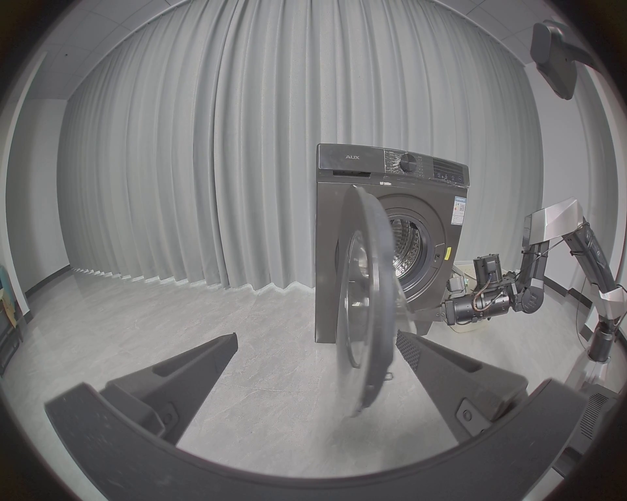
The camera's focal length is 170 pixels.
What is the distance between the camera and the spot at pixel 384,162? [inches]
19.0 inches
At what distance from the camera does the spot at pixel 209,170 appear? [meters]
0.902 meters
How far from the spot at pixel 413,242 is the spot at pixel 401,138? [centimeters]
71.8 centimeters
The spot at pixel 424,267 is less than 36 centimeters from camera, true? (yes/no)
no
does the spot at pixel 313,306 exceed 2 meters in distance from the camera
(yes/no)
no
